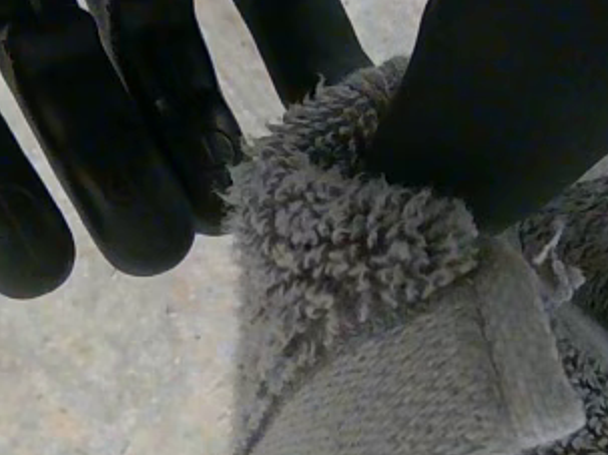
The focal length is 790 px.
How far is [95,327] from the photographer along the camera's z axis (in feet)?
1.903

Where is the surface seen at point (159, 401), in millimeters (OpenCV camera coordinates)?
(-110, 133, 584)

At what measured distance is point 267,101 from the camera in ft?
2.108

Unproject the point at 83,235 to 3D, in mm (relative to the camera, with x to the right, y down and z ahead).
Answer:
(-168, 6, 590)

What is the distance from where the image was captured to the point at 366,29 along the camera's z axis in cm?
67.4

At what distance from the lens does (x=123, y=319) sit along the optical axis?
1.925 ft

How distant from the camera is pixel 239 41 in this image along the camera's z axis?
0.645 meters

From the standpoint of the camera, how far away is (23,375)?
56.1 centimetres

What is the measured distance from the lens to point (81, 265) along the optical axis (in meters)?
0.586

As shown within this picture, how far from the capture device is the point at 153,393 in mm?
584

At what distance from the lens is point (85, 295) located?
582mm
